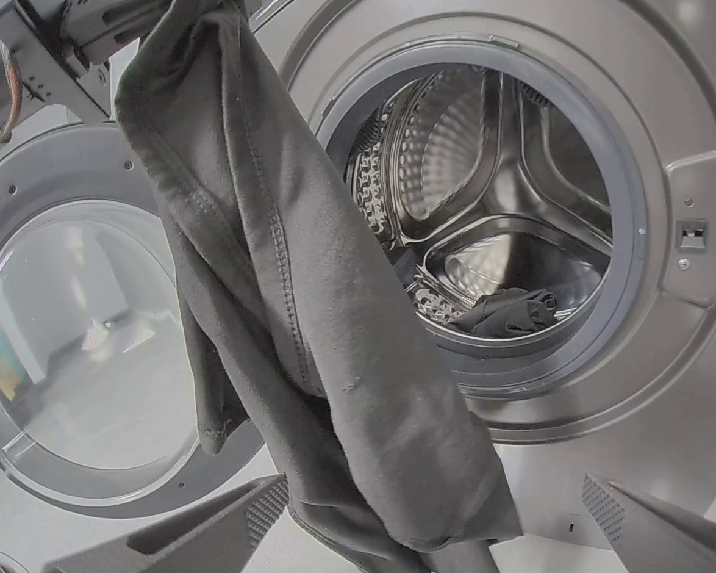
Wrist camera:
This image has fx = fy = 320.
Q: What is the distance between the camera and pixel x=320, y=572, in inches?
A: 15.9 inches
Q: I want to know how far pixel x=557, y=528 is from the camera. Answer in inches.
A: 11.6 inches
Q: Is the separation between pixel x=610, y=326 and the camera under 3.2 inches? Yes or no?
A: no
